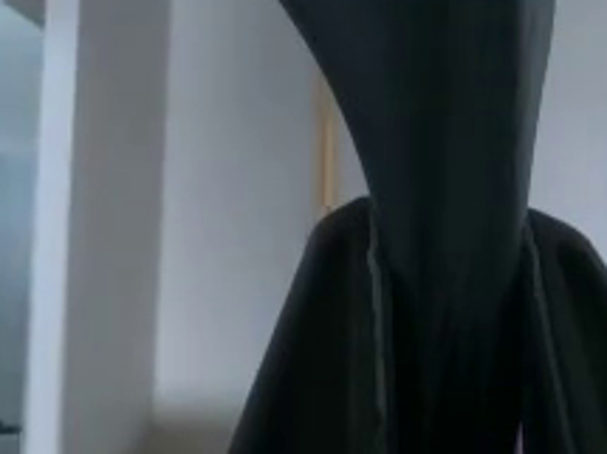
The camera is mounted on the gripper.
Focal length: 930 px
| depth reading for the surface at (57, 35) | 47.1cm |
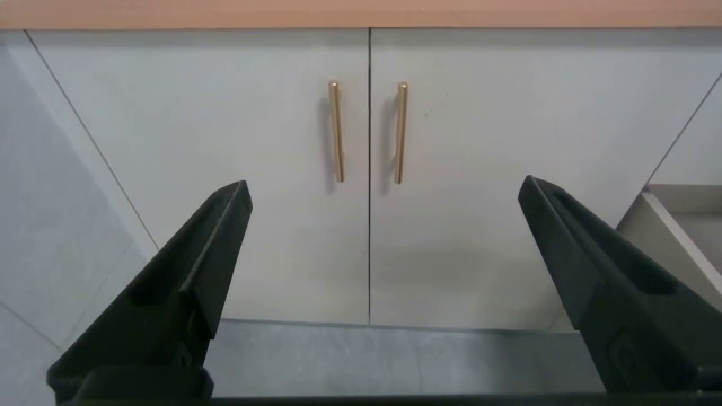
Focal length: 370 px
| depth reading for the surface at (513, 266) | 67.1cm |
